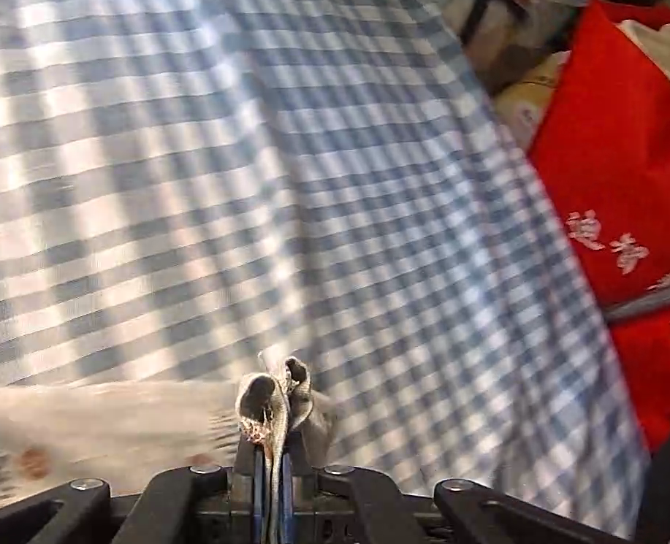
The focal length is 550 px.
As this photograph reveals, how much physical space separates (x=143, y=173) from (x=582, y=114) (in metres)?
0.485

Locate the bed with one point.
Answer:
[135,119]

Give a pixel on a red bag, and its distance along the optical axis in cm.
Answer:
[624,220], 56.0 cm

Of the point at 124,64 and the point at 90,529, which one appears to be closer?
the point at 90,529

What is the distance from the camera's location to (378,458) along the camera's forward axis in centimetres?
38.9

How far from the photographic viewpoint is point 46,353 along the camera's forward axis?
0.290m

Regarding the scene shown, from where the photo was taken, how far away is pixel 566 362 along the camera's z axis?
1.868ft

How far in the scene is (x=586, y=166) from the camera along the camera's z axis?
0.584 metres

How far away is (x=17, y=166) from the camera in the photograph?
323 mm

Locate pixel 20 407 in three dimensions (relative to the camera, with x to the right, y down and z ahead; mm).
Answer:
(-166, 70, 250)

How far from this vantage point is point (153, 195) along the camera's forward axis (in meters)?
0.374

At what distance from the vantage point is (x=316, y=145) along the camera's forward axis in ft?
1.606

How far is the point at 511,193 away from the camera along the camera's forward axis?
610 millimetres

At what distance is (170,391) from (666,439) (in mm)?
592

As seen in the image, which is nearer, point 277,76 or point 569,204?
point 277,76

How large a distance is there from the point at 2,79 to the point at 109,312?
8.04 inches

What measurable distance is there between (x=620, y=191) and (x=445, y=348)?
0.285 meters

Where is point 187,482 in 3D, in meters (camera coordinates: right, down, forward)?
(-0.028, 0.040, 0.096)

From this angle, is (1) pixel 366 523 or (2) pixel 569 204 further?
(2) pixel 569 204
